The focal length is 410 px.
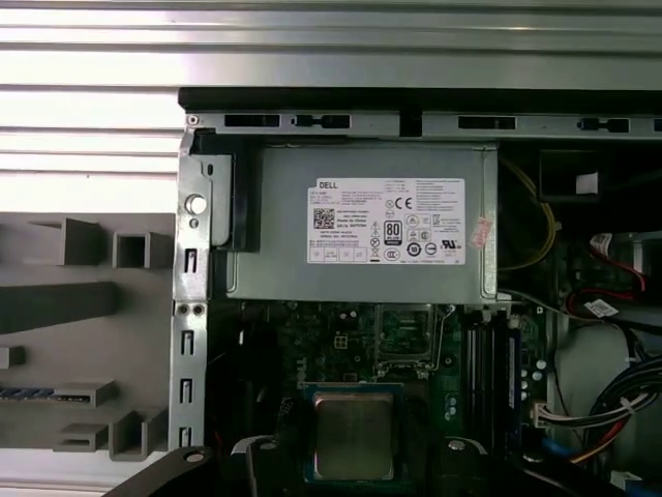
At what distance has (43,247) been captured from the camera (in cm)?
36.3

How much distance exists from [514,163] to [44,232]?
1.276 feet

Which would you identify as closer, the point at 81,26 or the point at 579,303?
the point at 579,303

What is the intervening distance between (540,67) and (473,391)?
291 mm

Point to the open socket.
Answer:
(403, 338)

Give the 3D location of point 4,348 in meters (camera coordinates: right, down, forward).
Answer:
(-0.282, 0.082, 0.349)

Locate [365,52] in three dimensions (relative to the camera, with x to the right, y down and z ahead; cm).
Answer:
(3.1, -18.3, 37.0)

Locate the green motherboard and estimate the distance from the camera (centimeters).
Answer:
(309, 342), 34.3 centimeters

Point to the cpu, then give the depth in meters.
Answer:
[354, 429], 0.150 meters

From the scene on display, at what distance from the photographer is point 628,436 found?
345 mm

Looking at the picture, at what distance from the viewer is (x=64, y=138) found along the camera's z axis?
1.231 ft

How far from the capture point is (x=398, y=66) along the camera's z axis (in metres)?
0.368

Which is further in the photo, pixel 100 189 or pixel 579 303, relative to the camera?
pixel 100 189

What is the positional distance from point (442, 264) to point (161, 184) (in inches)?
10.86

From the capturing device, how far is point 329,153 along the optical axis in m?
0.204

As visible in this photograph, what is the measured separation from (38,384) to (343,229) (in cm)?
33.4

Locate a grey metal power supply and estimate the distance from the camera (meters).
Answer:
[362,216], 0.203 meters

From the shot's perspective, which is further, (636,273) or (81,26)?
(81,26)

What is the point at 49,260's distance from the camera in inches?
14.24

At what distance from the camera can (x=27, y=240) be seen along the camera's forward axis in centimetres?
36.5

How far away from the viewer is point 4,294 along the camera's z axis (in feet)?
0.786
